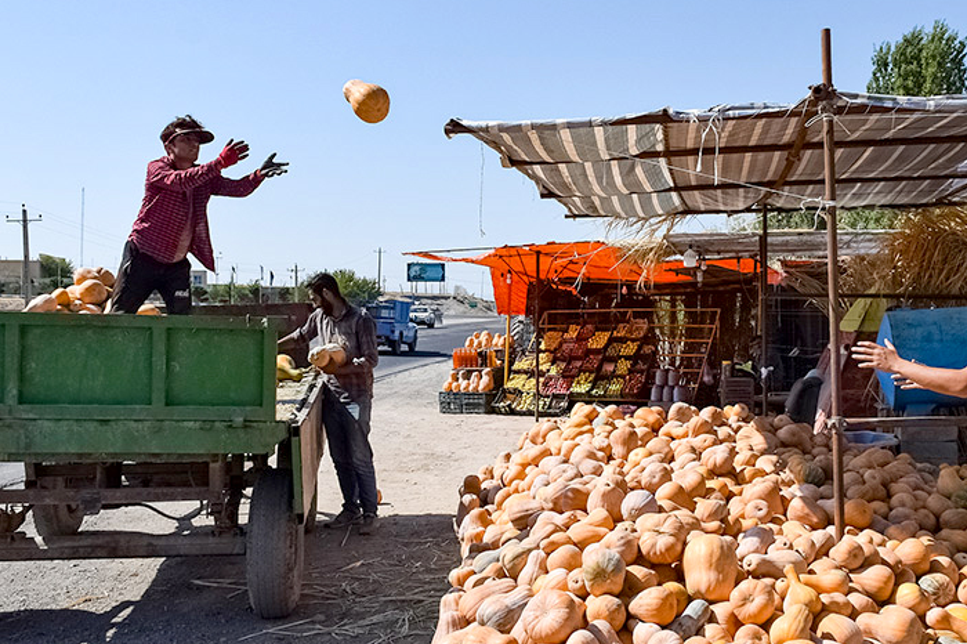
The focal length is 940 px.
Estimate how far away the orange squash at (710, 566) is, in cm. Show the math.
Edges: (711, 533), (711, 601)
Real size ≈ 30.2 cm
Apparent size = 601 - 533 = 68 px
Depth = focal length * real size / apparent size = 940 * 30.2 / 68 = 417.5 cm
